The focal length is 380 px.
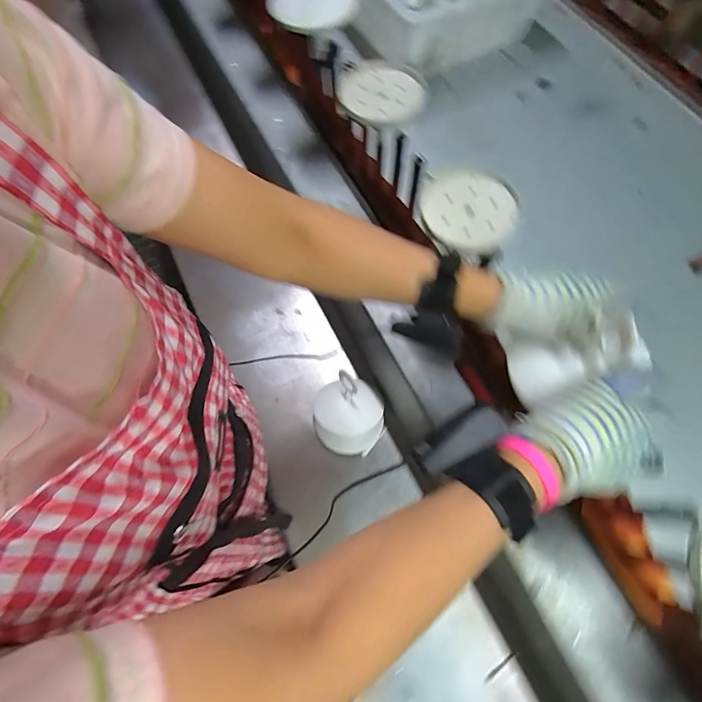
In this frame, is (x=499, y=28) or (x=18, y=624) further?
(x=499, y=28)

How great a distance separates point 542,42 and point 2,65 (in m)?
0.980

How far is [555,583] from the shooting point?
448 millimetres

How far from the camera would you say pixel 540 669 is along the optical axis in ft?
1.829

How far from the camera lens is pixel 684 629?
1.297 feet

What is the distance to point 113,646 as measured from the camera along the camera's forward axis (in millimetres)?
161

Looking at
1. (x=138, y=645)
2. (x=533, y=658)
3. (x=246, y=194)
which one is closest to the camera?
(x=138, y=645)

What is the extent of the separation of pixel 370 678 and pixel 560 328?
0.294 m

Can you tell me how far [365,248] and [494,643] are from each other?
62.9 centimetres

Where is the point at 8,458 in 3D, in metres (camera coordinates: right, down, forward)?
(-0.162, 0.051, 0.179)

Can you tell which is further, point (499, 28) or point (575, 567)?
point (499, 28)

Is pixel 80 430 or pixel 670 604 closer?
pixel 80 430

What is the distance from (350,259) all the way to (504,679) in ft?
2.146

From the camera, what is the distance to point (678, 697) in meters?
0.407

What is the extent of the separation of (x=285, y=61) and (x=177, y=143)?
0.691m

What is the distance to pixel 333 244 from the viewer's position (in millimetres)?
323

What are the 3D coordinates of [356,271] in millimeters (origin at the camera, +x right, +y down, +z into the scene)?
(5, -70, 332)

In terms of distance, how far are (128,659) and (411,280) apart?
30.1 centimetres

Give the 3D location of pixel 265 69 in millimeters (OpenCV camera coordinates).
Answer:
(-173, -568, 758)

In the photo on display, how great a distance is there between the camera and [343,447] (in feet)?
2.158

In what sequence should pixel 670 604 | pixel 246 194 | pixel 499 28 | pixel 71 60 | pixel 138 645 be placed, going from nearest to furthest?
pixel 138 645, pixel 71 60, pixel 246 194, pixel 670 604, pixel 499 28

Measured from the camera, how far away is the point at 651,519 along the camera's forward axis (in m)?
0.403

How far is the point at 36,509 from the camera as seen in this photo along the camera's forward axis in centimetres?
17.6
